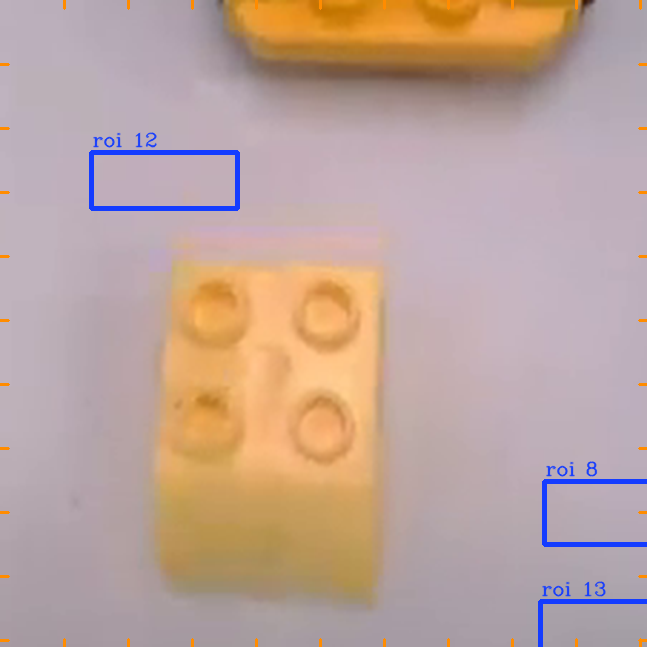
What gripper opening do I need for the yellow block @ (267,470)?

approx. 3.1 cm

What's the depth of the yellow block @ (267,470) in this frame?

approx. 15.5 cm

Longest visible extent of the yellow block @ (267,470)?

approx. 4.8 cm

